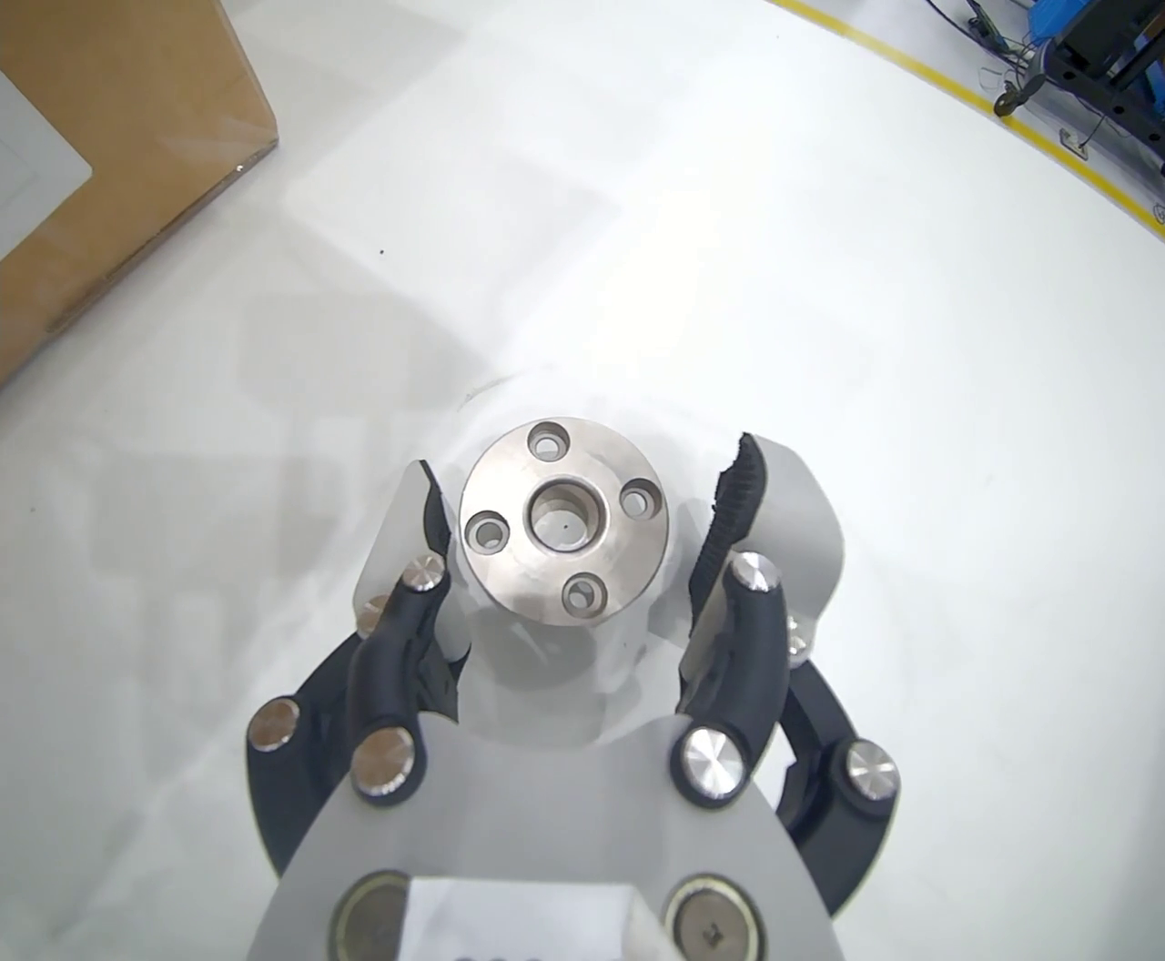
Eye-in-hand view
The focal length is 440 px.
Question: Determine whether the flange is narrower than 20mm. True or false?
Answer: false

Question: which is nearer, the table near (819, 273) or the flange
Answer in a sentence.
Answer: The flange is in front.

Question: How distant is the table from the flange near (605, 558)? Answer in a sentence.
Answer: It comes to 164mm.

